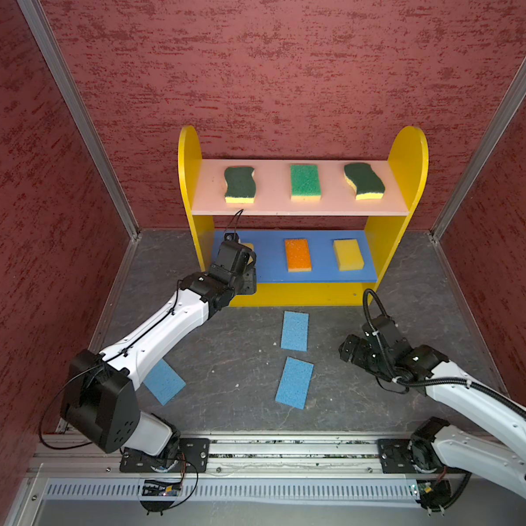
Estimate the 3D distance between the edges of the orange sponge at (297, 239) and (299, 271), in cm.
10.9
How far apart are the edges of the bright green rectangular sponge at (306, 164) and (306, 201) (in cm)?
11.4
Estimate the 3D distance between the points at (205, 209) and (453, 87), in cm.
74.0
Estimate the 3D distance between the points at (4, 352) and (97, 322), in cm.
36.8
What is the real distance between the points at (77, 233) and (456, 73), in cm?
112.8
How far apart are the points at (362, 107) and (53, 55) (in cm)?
80.2
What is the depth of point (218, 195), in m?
0.74
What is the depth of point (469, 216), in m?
1.09
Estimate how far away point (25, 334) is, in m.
0.73
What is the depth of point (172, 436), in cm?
66.0
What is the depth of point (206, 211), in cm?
70.0
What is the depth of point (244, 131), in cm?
94.7
